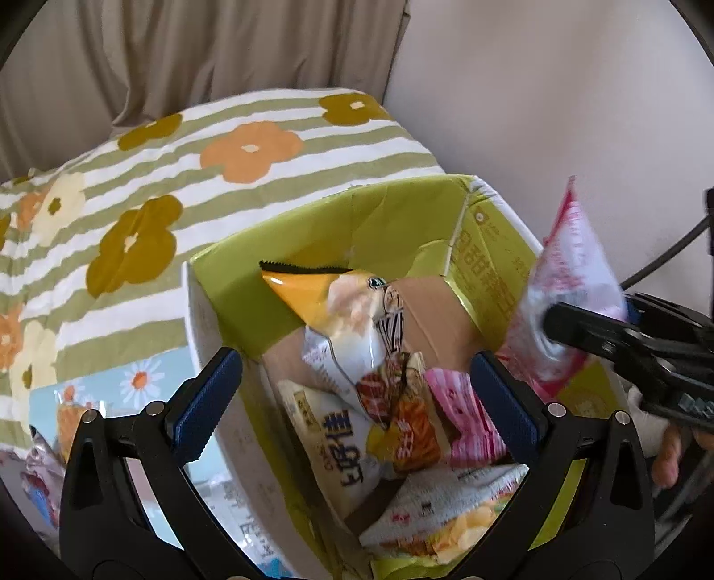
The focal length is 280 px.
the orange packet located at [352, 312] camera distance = 18 cm
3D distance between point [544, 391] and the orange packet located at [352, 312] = 13 cm
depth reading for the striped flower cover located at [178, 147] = 65 cm
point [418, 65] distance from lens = 86 cm
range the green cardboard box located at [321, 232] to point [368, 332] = 8 cm
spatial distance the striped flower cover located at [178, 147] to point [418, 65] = 94 cm
